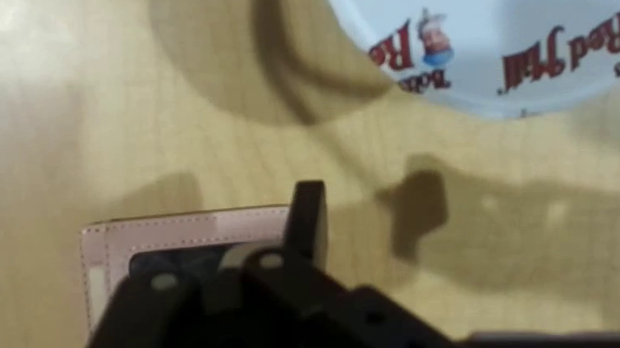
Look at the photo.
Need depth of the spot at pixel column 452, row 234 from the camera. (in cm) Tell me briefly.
It's about 22.4 centimetres away.

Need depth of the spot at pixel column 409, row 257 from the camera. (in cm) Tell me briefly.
It's about 22.6 centimetres away.

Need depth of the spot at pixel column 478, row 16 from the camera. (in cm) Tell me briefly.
It's about 12.8 centimetres away.

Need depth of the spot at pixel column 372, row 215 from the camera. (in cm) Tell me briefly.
It's about 22.3 centimetres away.

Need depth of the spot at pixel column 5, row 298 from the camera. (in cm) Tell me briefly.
It's about 23.2 centimetres away.

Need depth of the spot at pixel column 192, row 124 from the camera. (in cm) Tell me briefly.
It's about 21.9 centimetres away.

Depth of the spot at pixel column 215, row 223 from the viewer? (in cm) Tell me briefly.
The spot at pixel column 215, row 223 sits about 22.1 centimetres away.

